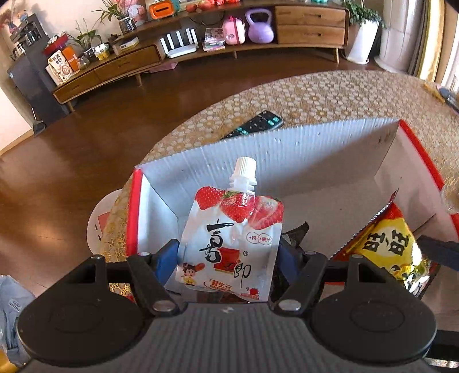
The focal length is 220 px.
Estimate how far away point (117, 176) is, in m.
1.057
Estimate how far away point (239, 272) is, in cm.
12.5
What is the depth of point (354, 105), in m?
0.328
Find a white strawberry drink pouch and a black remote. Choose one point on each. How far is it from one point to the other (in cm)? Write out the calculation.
White strawberry drink pouch: pixel (232, 244), depth ≈ 13.1 cm
Black remote: pixel (255, 123), depth ≈ 31.4 cm
Difference across the image ≈ 14.1 cm
Depth difference = 31.4 - 13.1 = 18.3 cm
Straight-line distance = √(difference across the image² + depth difference²) = √(14.1² + 18.3²) = 23.1 cm
